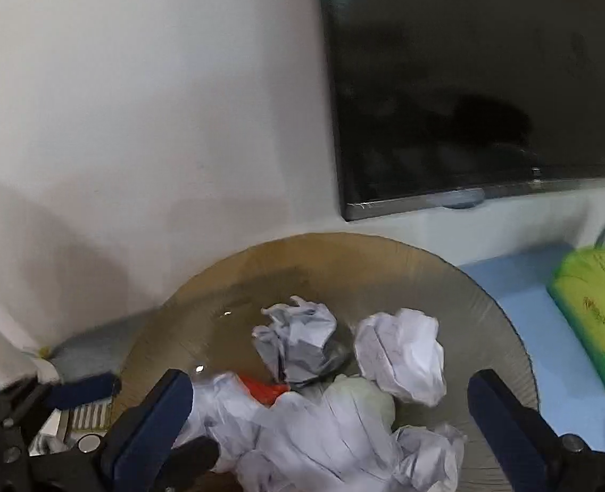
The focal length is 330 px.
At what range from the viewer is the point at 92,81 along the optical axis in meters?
0.17

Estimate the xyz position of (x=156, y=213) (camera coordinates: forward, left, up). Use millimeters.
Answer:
(252, 121, 29)

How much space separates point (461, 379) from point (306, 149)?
0.20m

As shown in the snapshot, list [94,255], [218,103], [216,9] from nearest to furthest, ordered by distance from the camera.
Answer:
[216,9] < [218,103] < [94,255]

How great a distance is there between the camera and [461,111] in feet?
0.45

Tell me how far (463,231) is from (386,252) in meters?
0.10

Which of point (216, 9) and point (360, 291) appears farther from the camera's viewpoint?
point (360, 291)

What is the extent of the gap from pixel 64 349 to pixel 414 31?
0.44 m

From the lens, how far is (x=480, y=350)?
192 millimetres

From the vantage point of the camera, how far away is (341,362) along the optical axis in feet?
0.74

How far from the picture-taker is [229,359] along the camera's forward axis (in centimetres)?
25.8

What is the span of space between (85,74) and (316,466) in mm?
286

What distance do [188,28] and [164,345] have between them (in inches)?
8.99

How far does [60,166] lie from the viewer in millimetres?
204

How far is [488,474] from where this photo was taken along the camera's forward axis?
13.4 cm

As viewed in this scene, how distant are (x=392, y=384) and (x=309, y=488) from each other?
84mm

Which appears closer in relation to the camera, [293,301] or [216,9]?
[216,9]

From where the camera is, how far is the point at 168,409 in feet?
0.28

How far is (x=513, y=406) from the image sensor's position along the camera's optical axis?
0.233 ft

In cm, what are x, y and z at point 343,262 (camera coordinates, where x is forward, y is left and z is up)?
(27.0, -3.4, -1.3)

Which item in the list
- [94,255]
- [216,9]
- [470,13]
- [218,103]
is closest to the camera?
[470,13]

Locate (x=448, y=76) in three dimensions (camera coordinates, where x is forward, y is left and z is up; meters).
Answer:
(0.126, -0.065, 0.081)

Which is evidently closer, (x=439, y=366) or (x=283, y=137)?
(x=439, y=366)
